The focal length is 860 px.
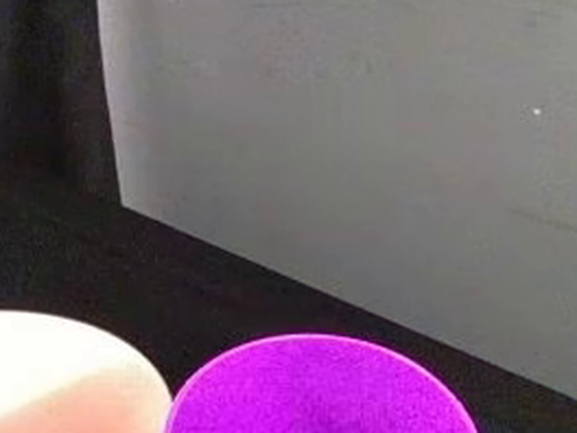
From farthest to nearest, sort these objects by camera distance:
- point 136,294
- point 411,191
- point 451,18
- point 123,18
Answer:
point 123,18 > point 411,191 > point 451,18 > point 136,294

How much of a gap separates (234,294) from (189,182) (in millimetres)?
503

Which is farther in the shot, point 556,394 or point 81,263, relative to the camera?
point 81,263

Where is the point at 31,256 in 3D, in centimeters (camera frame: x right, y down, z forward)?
(-15.9, 2.5, 52.7)

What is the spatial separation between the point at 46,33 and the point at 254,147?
244 mm

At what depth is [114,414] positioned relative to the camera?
12.32 inches

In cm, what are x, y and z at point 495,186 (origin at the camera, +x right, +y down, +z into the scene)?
(17.8, -2.6, 75.1)

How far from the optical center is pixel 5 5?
872 millimetres

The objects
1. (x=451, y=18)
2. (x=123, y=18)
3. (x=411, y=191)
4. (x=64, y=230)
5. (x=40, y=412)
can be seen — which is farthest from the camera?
(x=123, y=18)

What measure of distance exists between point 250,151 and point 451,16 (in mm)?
275

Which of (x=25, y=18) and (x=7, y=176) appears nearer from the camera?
(x=7, y=176)

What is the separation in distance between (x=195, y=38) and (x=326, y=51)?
0.17 m

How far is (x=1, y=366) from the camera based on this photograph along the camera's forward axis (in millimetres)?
324

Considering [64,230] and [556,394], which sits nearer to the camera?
[556,394]

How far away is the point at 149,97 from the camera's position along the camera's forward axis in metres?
0.98

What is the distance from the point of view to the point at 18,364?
32.5 centimetres

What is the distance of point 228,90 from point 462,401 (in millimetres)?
550

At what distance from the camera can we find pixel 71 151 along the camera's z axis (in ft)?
2.98

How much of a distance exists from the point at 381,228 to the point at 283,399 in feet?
2.24

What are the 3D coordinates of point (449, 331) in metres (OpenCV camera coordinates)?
(0.152, 0.109, 0.831)

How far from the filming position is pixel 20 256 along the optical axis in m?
0.53

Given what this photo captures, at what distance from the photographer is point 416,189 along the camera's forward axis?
2.630 ft

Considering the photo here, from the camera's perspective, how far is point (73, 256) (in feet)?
1.73
